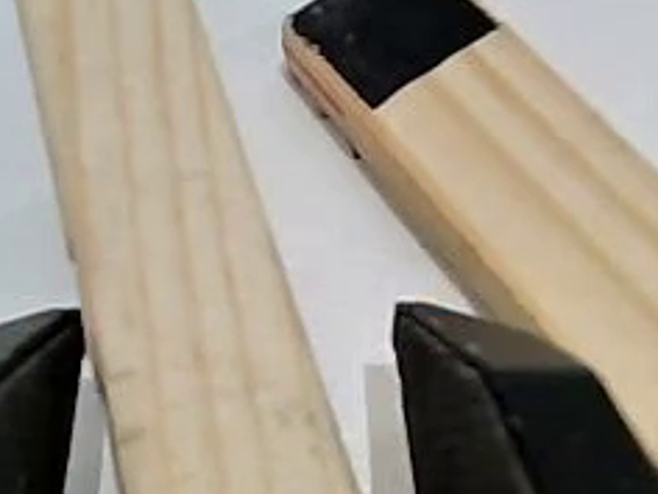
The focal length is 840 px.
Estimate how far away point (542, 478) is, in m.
0.065
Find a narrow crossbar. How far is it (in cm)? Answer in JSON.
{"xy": [157, 174], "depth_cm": 9.8}
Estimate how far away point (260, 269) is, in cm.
9.1
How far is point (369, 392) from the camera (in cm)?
11.1
